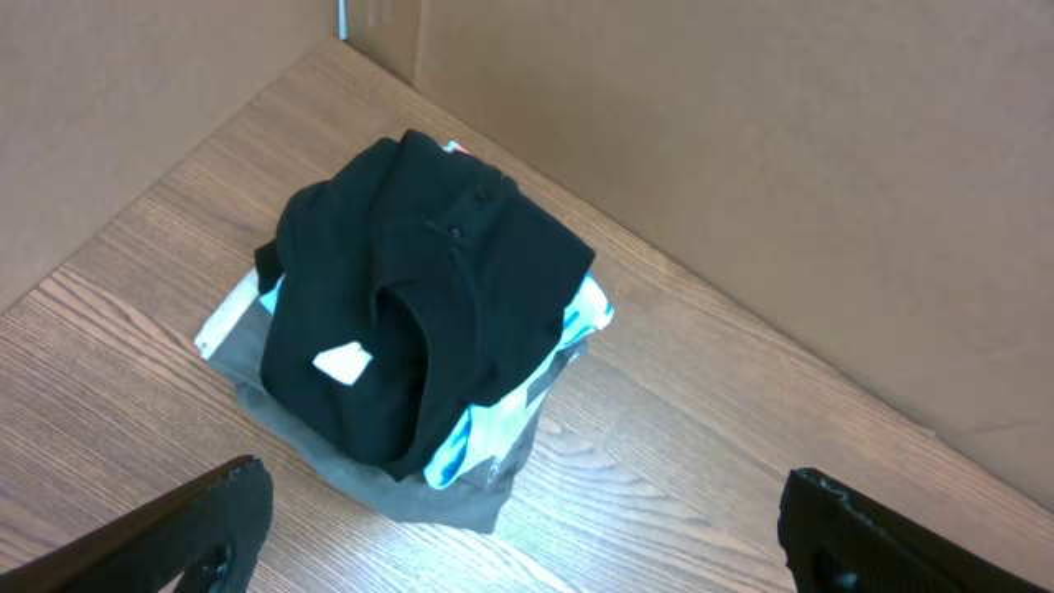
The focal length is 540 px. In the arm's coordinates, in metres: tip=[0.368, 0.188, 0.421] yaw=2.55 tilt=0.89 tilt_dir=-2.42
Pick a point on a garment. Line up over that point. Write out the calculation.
Garment: pixel (433, 269)
Spot straight below the gripper: (385, 509)
Gap right in the image ≈ 0.006 m
Gap up in the image ≈ 0.142 m
Image right, in the arm's axes = (cos(yaw), sin(yaw)) = (cos(2.55), sin(2.55)) = (-0.830, 0.558)
Image up, in the arm's axes = (-sin(yaw), cos(yaw)) = (-0.558, -0.830)
Move = gap right × image right + gap up × image up = 0.006 × (-0.830, 0.558) + 0.142 × (-0.558, -0.830) = (-0.084, -0.115) m
New position = tip + move = (0.368, 0.188) + (-0.084, -0.115) = (0.284, 0.073) m
Length of the move = √((-0.084)² + (-0.115)²) = 0.142 m
Lined up to begin with (within 0.02 m)? 0.142 ≥ 0.02, so no
